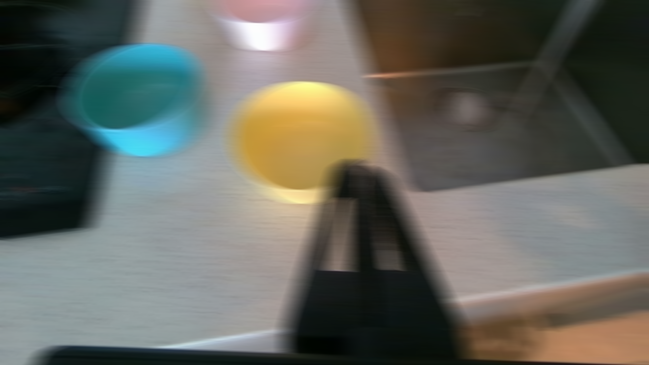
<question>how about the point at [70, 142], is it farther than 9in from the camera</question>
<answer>yes</answer>
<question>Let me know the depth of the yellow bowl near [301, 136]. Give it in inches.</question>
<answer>about 13.1in</answer>
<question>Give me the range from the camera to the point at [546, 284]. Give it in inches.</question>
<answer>about 10.5in</answer>
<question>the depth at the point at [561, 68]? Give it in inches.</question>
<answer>about 26.8in</answer>
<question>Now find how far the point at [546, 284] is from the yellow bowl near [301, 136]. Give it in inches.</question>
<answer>about 9.9in</answer>
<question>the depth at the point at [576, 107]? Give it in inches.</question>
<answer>about 25.0in</answer>
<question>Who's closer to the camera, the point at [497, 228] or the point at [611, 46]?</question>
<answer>the point at [497, 228]</answer>
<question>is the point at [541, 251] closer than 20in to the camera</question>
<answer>yes</answer>
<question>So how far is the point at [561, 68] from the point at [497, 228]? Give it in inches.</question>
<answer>about 23.3in</answer>
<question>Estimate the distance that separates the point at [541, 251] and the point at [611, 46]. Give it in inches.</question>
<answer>about 21.3in</answer>
